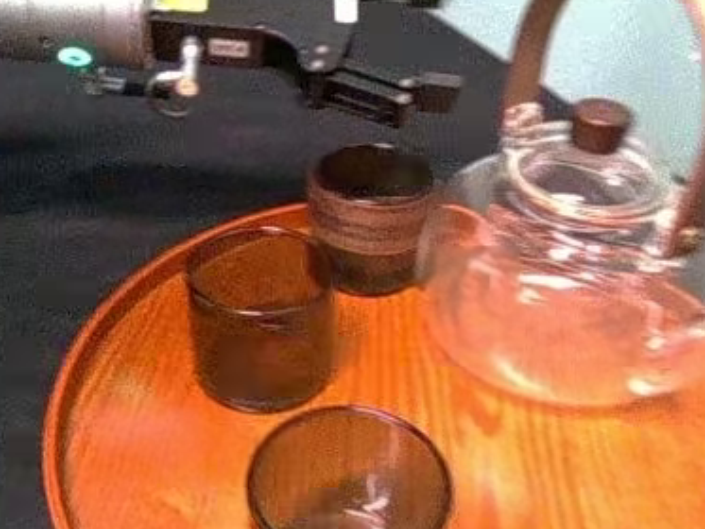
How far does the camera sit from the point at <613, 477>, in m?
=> Around 0.310 m
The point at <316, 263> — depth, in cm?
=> Around 35.1 cm
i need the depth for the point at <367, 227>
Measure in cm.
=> Around 38.5 cm
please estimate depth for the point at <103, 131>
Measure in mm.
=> Around 574 mm
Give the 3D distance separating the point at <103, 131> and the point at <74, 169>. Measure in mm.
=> Around 60 mm
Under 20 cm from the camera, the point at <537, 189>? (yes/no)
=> No
